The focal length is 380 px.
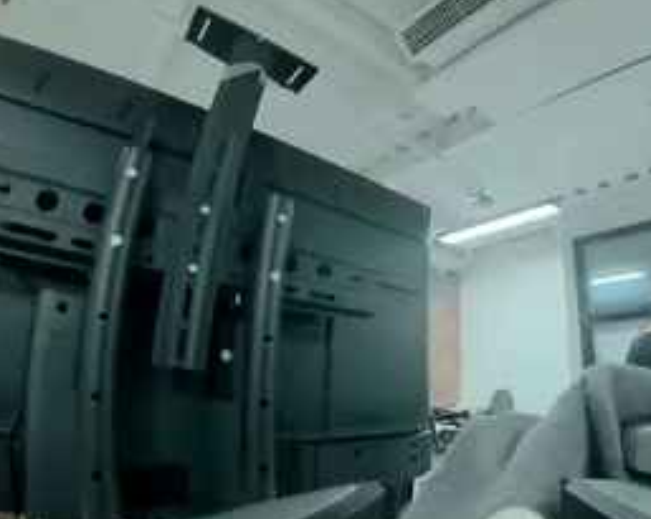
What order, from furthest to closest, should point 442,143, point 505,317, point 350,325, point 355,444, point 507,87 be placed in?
point 505,317 → point 442,143 → point 507,87 → point 350,325 → point 355,444

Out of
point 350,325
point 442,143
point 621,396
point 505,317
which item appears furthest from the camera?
point 505,317

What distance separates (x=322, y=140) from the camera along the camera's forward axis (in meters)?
2.955

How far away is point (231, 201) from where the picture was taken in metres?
0.637

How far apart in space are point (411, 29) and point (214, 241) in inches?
57.52

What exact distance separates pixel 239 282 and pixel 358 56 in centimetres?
192.3

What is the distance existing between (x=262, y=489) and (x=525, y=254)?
4030 mm

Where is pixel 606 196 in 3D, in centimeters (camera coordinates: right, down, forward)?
(257.0, -68.4, 293.4)

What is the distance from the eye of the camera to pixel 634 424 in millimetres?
128

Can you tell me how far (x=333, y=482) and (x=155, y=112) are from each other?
0.736 m

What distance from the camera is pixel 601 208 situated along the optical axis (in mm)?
2991

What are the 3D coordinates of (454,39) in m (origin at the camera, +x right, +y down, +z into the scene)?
(0.490, -0.975, 1.505)

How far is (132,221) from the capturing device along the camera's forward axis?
0.521 m

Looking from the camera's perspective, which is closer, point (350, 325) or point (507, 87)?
point (350, 325)

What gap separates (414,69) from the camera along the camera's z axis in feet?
6.943

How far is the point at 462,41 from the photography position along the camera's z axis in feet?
4.967

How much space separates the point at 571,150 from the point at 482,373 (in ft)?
8.542

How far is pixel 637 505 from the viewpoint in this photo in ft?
0.198

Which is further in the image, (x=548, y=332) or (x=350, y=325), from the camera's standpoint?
(x=548, y=332)

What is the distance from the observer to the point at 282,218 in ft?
2.025

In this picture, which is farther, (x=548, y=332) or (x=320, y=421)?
(x=548, y=332)

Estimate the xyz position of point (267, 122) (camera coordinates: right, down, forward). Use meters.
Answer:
(-0.435, -0.952, 2.793)

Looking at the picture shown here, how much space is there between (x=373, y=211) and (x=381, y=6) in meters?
1.402
